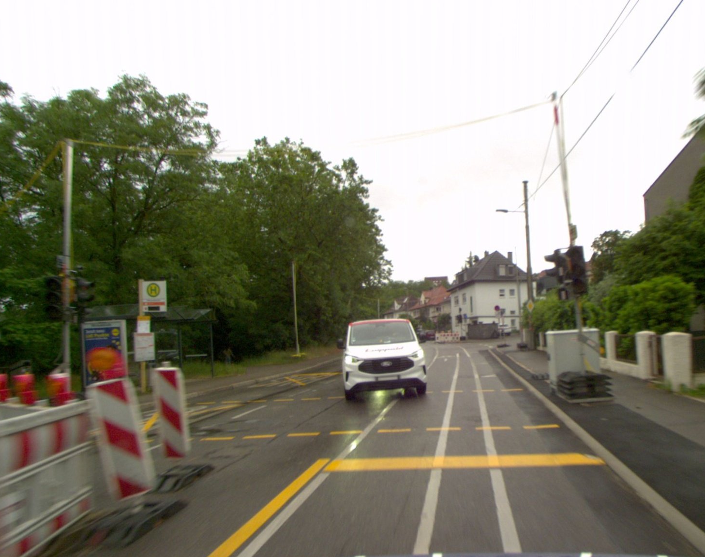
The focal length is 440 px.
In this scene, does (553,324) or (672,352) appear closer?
(672,352)

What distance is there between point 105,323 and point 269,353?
18.1 m

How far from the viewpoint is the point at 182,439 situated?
198 inches

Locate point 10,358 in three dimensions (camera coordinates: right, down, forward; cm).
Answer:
(-1189, 303, 1831)

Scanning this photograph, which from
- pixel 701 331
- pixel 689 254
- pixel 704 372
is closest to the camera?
pixel 704 372

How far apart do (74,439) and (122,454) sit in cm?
42

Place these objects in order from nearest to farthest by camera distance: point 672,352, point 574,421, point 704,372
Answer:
point 574,421 < point 672,352 < point 704,372

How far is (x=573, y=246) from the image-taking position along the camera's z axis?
8011 millimetres

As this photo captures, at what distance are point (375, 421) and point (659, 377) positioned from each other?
20.6ft

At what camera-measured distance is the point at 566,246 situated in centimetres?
787

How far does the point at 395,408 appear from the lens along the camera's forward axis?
9408 millimetres

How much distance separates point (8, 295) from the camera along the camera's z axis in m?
15.8

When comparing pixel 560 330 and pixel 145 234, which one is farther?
pixel 145 234

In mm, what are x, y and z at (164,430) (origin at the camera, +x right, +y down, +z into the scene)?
(-1928, 1634, 4986)

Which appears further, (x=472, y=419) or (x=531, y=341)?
(x=531, y=341)

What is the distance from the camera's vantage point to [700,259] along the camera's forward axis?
47.3 ft

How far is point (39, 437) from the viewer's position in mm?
4204

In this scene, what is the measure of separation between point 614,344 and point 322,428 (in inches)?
327

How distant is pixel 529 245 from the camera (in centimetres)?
2350

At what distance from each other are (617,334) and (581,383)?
184 inches

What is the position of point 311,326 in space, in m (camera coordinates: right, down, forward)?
(-2.62, 3.55, 32.64)

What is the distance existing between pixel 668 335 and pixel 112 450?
10.2 m

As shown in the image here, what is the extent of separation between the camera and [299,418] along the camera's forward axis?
365 inches
